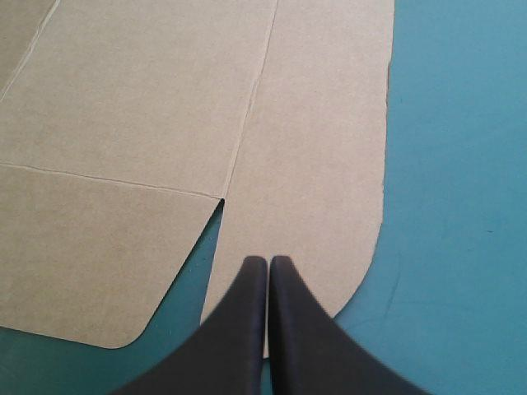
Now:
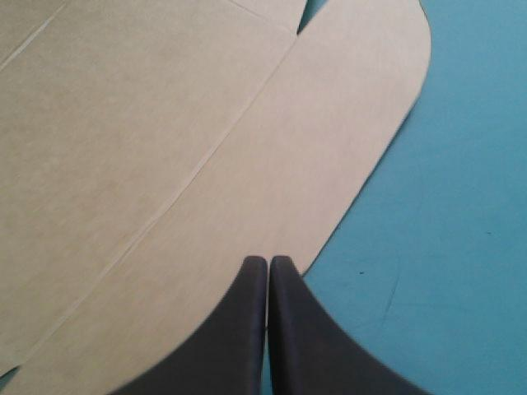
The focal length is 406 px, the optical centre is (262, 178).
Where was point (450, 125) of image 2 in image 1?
[451, 124]
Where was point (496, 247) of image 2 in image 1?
[497, 245]
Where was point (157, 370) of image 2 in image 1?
on the gripper
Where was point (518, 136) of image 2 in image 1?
[518, 135]
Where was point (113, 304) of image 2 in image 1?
[115, 303]
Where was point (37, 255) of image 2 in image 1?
[39, 254]
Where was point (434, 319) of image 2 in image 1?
[435, 317]
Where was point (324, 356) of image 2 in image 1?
on the gripper
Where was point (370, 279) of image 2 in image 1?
[371, 277]
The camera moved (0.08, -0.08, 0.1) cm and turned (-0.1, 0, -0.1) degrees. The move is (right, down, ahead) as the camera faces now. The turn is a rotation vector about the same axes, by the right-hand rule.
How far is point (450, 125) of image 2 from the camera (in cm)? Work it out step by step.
In image 1: (451, 124)
Lens distortion: small
Corrected for the turn = (451, 124) rotated by (0.1, 0, 0.1) degrees = (451, 124)
Parallax in x = 451 − 450 = 1 px, too small to triangulate
Depth by eye ≈ 27.0 cm
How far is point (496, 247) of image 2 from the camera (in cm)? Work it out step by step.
In image 1: (497, 245)
Lens distortion: small
Corrected for the turn = (497, 245) rotated by (0.1, 0, 0.1) degrees = (497, 245)
Parallax in y = 245 − 247 = -2 px, too small to triangulate
Depth by eye ≈ 23.3 cm
